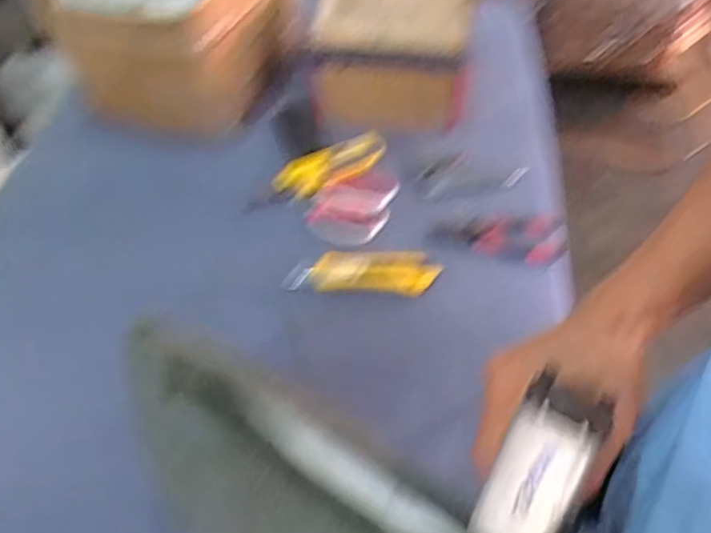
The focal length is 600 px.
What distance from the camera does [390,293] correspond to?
0.684 metres

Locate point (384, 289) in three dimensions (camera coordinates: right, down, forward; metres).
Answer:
(0.034, 0.027, 0.692)

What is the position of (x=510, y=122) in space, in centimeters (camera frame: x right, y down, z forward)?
(22.8, -21.3, 87.7)

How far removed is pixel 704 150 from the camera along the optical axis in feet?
6.066

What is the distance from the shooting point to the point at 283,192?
2.600 ft

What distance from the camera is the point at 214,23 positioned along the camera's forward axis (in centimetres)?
74.7

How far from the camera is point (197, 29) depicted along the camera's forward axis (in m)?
0.736

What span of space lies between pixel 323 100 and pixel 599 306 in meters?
0.549

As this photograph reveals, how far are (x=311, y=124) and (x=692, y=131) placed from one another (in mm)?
1576

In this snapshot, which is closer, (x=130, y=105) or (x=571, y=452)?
(x=571, y=452)

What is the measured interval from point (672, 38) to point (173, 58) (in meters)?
1.733

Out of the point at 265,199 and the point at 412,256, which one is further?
the point at 265,199

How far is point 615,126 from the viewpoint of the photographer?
6.253 ft

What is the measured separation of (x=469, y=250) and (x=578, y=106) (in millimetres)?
1375

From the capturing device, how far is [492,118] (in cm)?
85.1

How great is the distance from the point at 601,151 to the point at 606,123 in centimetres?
10.1

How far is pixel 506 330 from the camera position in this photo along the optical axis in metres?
0.684

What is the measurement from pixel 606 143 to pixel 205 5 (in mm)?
1530

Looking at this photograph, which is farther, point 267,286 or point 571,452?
point 267,286

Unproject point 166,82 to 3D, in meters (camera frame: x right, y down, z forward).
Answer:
(-0.257, -0.250, 0.813)

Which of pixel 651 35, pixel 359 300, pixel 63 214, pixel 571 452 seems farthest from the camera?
pixel 651 35

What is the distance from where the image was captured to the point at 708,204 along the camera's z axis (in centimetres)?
36.1

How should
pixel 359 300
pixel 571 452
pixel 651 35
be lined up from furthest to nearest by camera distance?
pixel 651 35 → pixel 359 300 → pixel 571 452
